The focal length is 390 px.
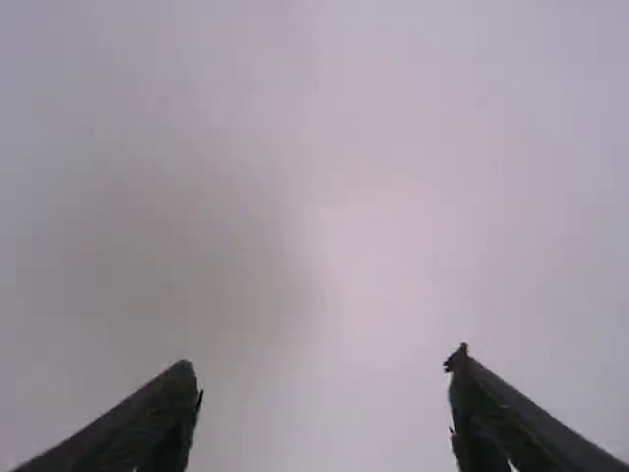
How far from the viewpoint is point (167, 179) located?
19.5 cm

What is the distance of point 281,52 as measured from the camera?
0.203 meters

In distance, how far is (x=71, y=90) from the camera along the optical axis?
0.188 metres

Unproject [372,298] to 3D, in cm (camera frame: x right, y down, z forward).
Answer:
(2.7, 3.2, 21.2)

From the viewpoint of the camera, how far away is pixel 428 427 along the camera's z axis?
218 mm

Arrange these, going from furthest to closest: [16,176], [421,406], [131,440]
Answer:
[421,406]
[16,176]
[131,440]

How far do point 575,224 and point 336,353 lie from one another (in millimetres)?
163

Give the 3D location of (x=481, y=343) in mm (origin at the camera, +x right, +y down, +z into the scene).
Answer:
(92, 60, 222)

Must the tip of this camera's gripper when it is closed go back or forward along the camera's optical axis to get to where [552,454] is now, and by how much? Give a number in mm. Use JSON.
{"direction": "back", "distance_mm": 40}

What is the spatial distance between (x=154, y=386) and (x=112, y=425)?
1.3 centimetres

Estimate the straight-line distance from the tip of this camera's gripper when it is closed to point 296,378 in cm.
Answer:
12.0

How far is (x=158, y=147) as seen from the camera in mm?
194

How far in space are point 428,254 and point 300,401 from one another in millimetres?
108

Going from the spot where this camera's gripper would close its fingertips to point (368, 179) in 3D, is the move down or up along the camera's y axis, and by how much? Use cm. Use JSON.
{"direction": "up", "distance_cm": 6.7}

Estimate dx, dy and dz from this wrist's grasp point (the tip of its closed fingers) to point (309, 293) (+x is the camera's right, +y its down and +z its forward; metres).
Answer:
(-0.008, -0.006, 0.112)

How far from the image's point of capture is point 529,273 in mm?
226

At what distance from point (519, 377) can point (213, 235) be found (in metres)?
0.194

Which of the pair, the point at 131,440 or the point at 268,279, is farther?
the point at 268,279

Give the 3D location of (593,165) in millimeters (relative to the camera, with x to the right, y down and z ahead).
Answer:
(164, -45, 231)

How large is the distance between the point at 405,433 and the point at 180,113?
21.3 centimetres

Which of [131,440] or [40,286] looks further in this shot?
[40,286]

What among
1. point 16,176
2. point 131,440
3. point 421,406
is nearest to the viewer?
point 131,440

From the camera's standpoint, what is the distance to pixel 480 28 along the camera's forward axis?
219 mm

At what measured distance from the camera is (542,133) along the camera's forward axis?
0.739ft

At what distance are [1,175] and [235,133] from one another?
0.373ft

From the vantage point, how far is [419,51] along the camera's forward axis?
0.701 ft

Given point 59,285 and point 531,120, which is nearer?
point 59,285
